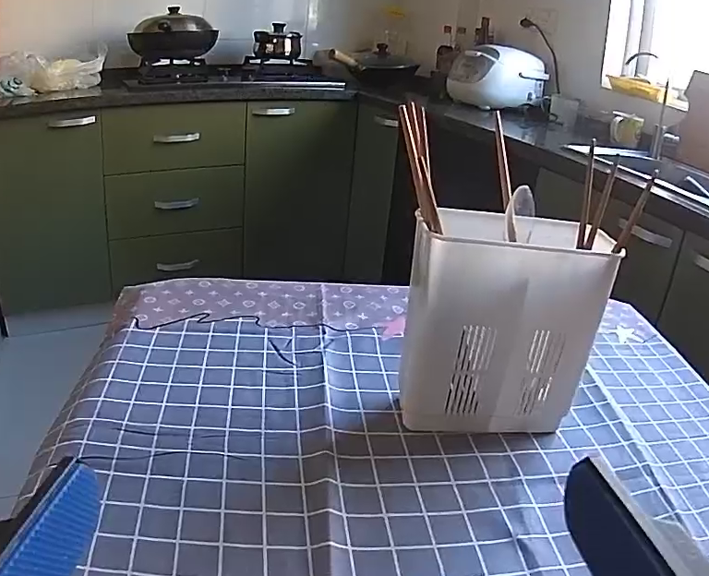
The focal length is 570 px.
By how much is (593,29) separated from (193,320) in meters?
1.665

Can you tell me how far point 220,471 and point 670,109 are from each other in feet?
5.147

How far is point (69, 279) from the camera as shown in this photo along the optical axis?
5.633ft

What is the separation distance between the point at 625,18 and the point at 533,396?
65.56 inches

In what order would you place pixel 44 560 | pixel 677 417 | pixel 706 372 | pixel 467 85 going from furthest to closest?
pixel 467 85
pixel 706 372
pixel 677 417
pixel 44 560

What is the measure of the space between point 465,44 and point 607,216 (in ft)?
4.225

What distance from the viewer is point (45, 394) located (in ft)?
4.804

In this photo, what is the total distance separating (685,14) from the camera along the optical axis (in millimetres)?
1371

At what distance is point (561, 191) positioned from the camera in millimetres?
1161

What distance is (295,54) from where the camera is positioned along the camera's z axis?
1989mm

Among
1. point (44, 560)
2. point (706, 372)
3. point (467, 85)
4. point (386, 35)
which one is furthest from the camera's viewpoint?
point (386, 35)

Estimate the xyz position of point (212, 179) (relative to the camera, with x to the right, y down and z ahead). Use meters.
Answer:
(-0.461, -0.358, 1.801)

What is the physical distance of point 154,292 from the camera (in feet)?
1.927

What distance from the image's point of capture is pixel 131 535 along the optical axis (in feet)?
0.983

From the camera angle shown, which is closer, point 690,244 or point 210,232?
point 690,244

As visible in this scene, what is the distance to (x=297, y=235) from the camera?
6.725 feet

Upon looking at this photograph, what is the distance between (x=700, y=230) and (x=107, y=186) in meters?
1.599

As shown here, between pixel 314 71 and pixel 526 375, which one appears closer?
pixel 526 375

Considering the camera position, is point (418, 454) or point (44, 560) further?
point (418, 454)

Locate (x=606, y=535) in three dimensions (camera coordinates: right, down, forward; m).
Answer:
(0.046, 0.044, 0.088)

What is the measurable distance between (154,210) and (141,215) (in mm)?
46

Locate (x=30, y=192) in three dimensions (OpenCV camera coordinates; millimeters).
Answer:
(-990, -303, 1530)

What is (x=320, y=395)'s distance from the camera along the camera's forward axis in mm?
449
